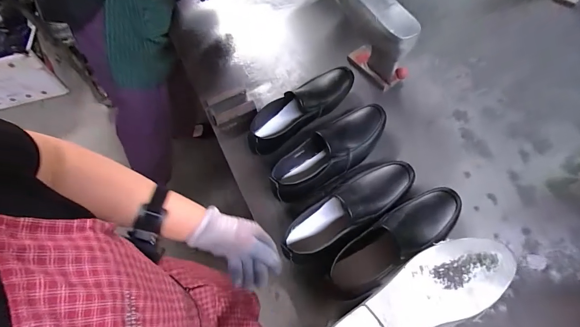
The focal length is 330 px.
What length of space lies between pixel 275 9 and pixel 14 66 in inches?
55.86

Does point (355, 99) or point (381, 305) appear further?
point (355, 99)

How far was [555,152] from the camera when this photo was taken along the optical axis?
0.699 metres

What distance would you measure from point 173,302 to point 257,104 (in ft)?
1.764

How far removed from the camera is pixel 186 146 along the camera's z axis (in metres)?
1.656

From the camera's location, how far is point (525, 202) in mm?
653

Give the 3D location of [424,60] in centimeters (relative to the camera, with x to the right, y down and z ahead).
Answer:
(34.0, -26.0, 82.0)

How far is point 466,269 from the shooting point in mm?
433

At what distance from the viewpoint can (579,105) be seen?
0.756 meters

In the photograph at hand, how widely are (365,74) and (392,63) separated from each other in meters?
0.088

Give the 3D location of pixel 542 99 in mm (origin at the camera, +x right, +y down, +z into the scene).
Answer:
(595, -152, 767)

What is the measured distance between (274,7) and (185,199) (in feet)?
2.430

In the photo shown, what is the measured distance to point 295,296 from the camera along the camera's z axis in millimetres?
587

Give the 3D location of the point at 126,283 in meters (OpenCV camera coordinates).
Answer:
(-0.148, 0.109, 0.295)

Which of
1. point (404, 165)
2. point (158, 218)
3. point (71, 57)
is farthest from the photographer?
point (71, 57)

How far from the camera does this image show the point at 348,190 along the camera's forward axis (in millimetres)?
630

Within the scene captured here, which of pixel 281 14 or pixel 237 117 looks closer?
pixel 237 117

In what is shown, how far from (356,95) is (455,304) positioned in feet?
1.677

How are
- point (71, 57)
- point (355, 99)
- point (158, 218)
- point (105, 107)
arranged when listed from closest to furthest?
point (158, 218), point (355, 99), point (71, 57), point (105, 107)

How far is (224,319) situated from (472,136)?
661 mm

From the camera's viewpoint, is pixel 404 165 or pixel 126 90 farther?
pixel 126 90

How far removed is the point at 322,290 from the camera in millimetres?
567

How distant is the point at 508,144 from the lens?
2.353ft
